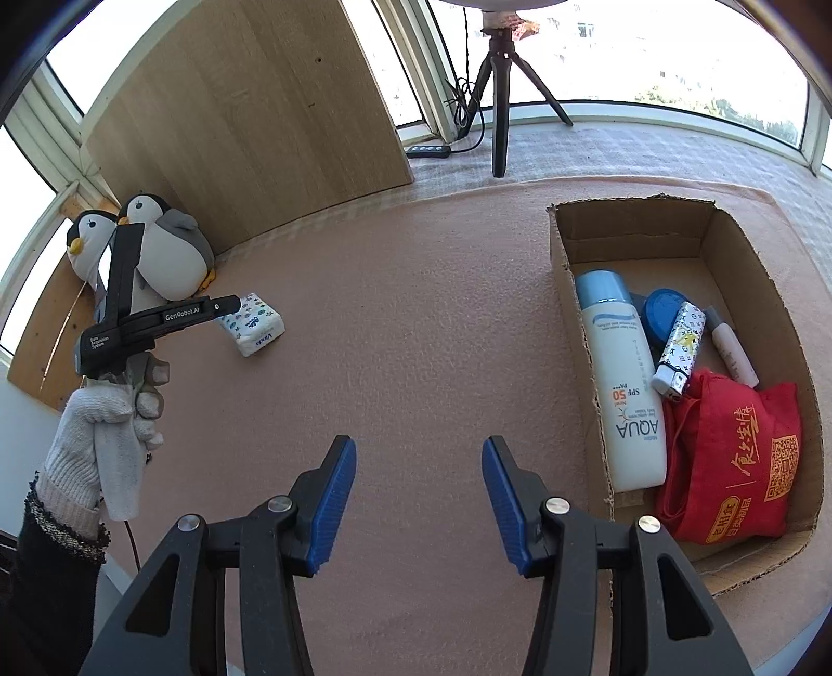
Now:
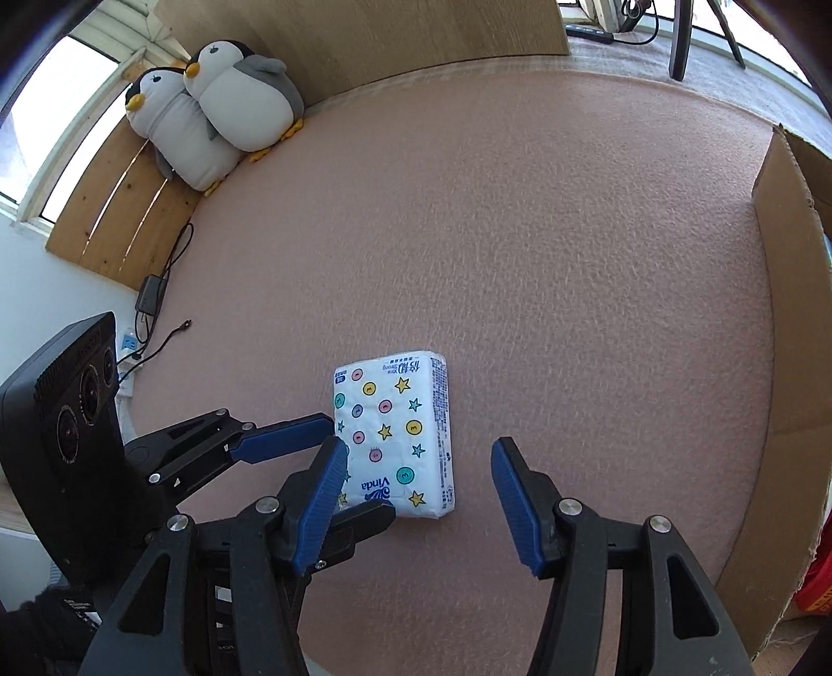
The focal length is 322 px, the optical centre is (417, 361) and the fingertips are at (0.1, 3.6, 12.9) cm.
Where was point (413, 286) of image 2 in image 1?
[312, 410]
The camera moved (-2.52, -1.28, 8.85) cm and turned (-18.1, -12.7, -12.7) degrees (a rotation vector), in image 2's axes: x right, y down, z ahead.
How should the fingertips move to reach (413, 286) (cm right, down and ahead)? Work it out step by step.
Same point in image 1: (312, 410)
Lens distortion: too large to triangulate
Depth ≈ 18.4 cm
Right of the camera = (x - centre x) * depth / focal length = (413 - 417) * 18.4 / 322 = -0.2 cm
Down from the camera = (y - centre y) * depth / focal length = (286 - 361) * 18.4 / 322 = -4.3 cm
From the fingertips = (right, down, depth) - fingertips = (-0.2, -4.3, 18.4) - (0.1, 3.6, 12.9) = (-0.3, -7.9, 5.5) cm
Between the fingers? no
